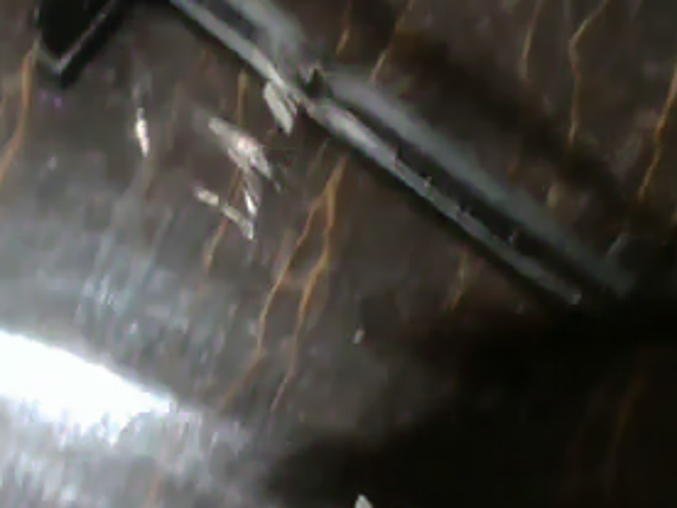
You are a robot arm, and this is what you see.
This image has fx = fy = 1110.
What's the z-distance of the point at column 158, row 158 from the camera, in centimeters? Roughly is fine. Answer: 47 centimeters.
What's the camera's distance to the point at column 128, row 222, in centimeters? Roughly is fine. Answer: 46 centimeters.
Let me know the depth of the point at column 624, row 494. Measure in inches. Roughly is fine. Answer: 19 inches.
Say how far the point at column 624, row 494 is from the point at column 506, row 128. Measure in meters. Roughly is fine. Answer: 0.16 meters.
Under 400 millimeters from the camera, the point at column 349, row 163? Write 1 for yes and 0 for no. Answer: 0
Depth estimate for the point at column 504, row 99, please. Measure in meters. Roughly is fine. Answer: 0.49 meters.
